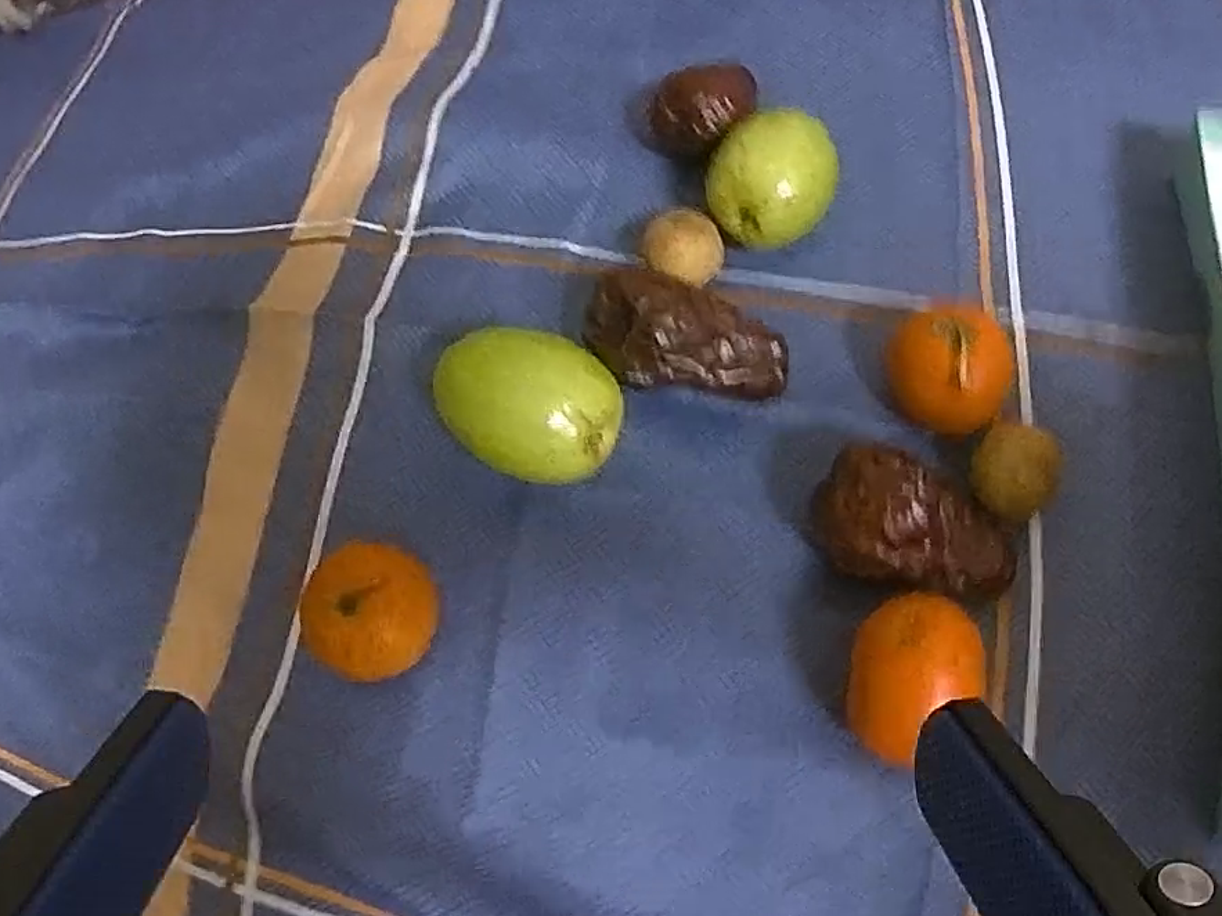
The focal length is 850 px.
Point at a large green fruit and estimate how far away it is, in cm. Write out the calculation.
Location: (529, 401)
Opposite edges: (435, 372), (618, 433)
Size in the image = sqrt((618 - 435)**2 + (433 - 372)**2) = 193 px
Physical size ~ 5.3 cm
Distance = focal length * physical size / size in the image = 850 * 5.3 / 193 = 23.3 cm
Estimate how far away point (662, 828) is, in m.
0.195
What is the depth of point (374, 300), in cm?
27.3
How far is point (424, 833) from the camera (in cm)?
20.4
